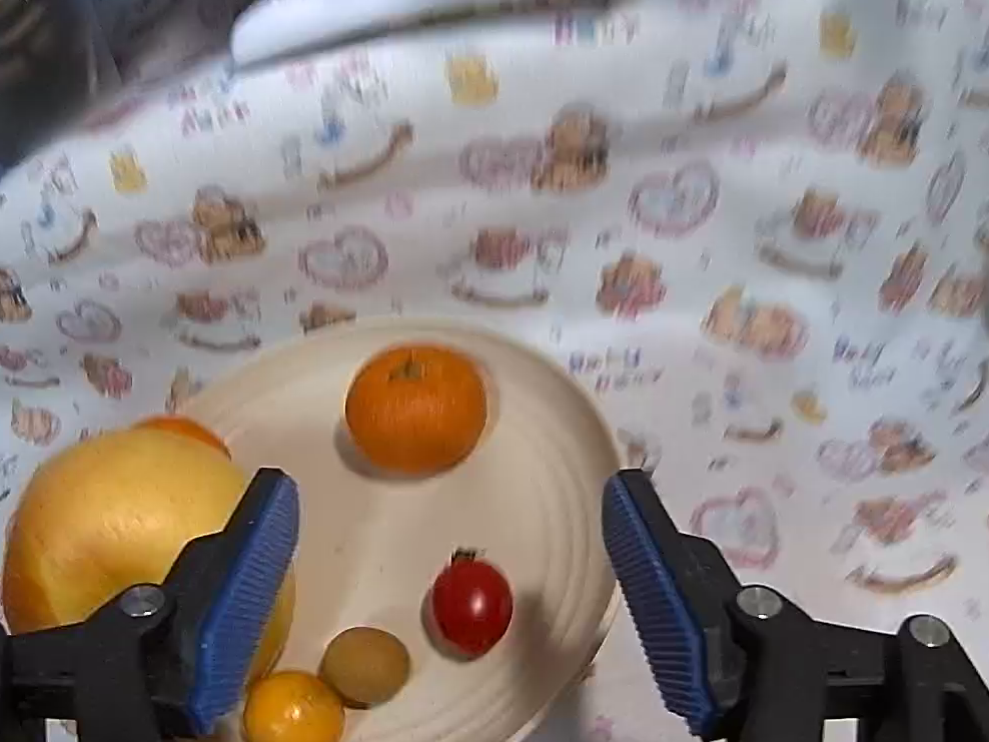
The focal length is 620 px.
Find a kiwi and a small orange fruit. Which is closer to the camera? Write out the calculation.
Kiwi: pixel (364, 663), depth ≈ 14.7 cm
Small orange fruit: pixel (414, 406), depth ≈ 20.4 cm
Comparison: 14.7 < 20.4
Answer: kiwi
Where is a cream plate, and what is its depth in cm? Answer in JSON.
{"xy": [527, 496], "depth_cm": 19.9}
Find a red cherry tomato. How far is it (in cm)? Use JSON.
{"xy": [470, 600], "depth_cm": 15.8}
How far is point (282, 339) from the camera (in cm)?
27.7
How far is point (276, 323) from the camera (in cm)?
26.8
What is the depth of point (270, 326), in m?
0.269
